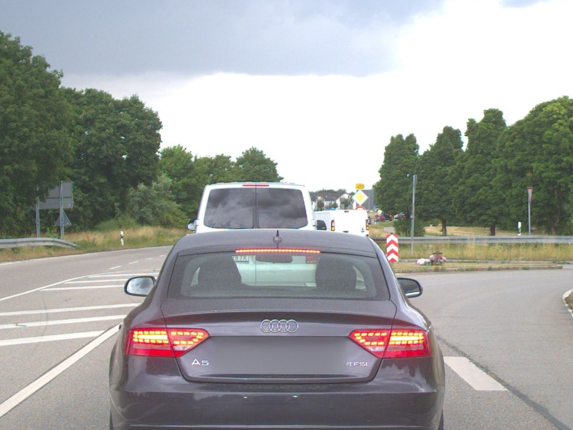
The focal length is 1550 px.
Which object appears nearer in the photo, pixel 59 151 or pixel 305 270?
pixel 305 270

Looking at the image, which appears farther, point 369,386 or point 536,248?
point 536,248

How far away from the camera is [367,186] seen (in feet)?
250

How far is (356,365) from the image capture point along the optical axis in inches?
301

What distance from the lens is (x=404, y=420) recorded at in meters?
7.65

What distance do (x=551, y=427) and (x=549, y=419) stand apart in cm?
43

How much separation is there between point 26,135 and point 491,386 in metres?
54.0

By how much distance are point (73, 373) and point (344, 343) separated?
24.2 feet

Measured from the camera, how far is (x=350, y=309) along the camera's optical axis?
777 cm

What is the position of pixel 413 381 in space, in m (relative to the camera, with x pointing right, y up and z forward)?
(0.63, -0.82, 7.67)

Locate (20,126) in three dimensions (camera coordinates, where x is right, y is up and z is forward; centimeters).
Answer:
(-1129, 374, 6603)

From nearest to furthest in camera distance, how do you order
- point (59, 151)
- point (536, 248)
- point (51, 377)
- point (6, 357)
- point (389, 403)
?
point (389, 403), point (51, 377), point (6, 357), point (536, 248), point (59, 151)

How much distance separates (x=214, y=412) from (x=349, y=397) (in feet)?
2.25

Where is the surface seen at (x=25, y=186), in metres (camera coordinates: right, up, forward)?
(-13.19, 1.45, 78.70)

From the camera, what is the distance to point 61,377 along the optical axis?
1414 cm

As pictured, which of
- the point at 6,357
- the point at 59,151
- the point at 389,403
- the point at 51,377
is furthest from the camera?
the point at 59,151

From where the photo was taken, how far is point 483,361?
15851mm

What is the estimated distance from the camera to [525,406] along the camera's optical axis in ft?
39.8

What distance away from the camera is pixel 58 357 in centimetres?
1614

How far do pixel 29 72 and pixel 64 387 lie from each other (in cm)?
5611

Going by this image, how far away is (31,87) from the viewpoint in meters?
67.6

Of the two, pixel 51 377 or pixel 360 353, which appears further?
pixel 51 377

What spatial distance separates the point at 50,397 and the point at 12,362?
302cm
